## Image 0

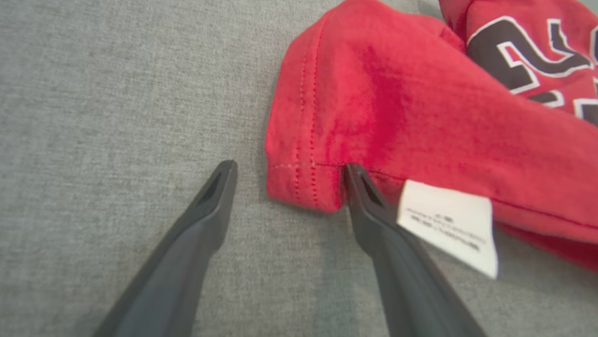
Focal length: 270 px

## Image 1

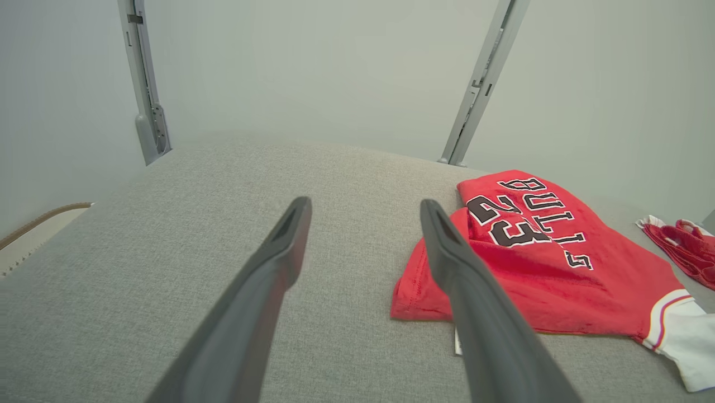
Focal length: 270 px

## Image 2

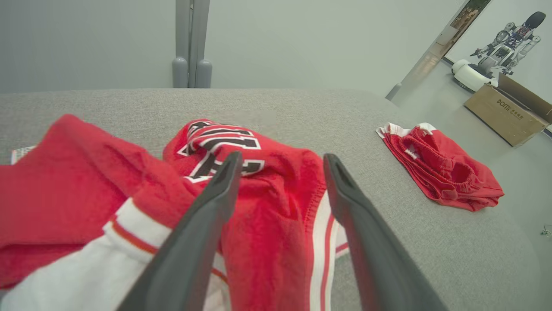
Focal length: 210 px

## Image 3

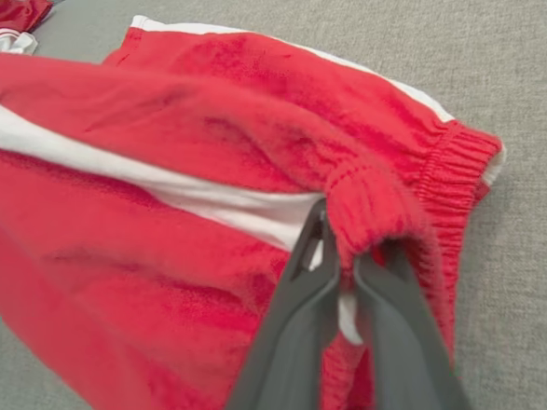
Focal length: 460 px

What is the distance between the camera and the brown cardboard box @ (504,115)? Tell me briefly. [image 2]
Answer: Around 70.0 inches.
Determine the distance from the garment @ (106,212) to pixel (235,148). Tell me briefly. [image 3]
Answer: Estimated: 2.0 inches.
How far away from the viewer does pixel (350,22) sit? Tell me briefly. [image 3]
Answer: Estimated at 9.9 inches.
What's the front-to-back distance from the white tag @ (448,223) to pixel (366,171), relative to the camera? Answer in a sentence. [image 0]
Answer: Depth difference is 1.0 inches.
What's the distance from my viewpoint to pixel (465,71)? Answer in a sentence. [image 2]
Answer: I'd estimate 92.7 inches.
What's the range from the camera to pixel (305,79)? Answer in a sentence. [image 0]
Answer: I'd say 4.1 inches.
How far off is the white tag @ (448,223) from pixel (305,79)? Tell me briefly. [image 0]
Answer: ~2.7 inches
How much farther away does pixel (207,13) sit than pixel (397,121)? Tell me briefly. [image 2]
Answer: 2.8 inches more distance.
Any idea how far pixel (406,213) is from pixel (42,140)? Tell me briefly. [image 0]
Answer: Approximately 4.5 inches.
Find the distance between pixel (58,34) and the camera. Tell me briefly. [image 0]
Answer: About 3.6 inches.
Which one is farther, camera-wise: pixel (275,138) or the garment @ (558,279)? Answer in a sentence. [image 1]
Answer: Pixel (275,138) is farther.
